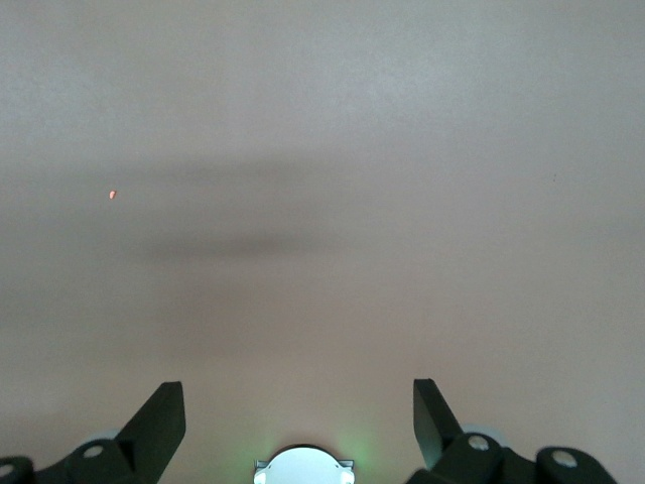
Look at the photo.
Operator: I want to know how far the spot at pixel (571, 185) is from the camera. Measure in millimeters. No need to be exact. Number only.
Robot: 566
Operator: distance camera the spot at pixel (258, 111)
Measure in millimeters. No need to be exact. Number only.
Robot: 539
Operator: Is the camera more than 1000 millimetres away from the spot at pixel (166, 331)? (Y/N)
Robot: N.
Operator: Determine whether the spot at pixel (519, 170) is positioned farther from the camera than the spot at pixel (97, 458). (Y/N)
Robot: Y.
